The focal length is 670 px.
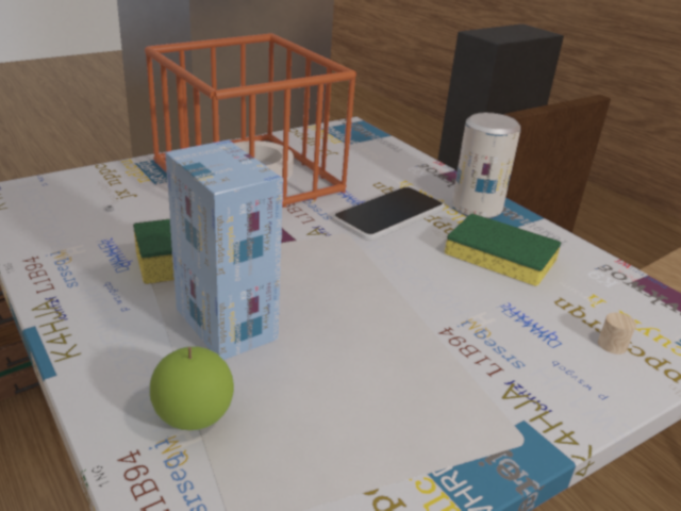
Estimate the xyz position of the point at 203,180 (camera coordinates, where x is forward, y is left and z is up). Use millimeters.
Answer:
(532, 110, 61)

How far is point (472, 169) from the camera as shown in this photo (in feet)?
2.782

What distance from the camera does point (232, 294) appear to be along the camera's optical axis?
1.881 feet

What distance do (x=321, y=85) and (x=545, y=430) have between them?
0.472 metres

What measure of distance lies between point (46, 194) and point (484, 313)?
575mm

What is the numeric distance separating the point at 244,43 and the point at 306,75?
0.113 m

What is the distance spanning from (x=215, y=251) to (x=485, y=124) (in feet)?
1.418

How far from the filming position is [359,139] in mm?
1089

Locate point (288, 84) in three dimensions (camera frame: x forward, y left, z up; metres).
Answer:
(0.783, 0.061, 0.201)

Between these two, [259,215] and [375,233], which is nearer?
[259,215]

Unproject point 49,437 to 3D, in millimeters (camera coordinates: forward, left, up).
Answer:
(1694, 757, -472)

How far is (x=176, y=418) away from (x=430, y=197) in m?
0.515

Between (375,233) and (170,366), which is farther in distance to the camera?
(375,233)

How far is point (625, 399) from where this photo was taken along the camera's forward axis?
603 millimetres

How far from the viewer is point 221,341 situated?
591 mm

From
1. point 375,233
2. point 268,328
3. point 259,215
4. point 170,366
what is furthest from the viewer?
point 375,233

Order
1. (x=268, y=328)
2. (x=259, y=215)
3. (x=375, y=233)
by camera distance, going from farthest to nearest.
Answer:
(x=375, y=233) → (x=268, y=328) → (x=259, y=215)

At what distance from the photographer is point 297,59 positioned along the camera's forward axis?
7.065 ft

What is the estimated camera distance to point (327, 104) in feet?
2.941

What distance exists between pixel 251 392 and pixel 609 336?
1.131 ft

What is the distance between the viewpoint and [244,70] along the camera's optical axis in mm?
973

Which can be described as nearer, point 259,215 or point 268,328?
point 259,215

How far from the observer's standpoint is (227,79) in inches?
80.39
